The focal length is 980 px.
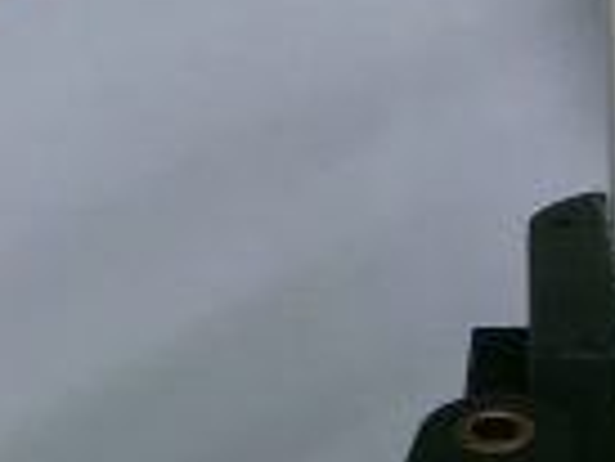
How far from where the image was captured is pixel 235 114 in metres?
0.224

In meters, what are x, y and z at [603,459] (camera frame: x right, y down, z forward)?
(0.023, 0.018, 0.073)

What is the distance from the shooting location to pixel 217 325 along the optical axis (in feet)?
0.672

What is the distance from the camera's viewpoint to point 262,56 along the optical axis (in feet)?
0.750

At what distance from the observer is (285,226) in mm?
211

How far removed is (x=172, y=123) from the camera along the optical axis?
22.5 centimetres

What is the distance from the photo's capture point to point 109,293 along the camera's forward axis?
0.211m

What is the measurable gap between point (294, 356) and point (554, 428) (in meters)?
0.132

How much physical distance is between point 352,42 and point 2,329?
0.094 m

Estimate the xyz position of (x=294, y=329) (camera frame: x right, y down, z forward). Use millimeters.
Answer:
(-2, 20, 202)

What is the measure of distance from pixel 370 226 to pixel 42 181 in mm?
70

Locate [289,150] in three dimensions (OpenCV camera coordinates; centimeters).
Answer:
(-0.3, -1.8, 21.8)

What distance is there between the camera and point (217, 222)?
0.702 ft

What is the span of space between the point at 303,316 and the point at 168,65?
0.225 feet

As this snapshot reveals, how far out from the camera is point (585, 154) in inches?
8.12

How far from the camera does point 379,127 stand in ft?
0.711
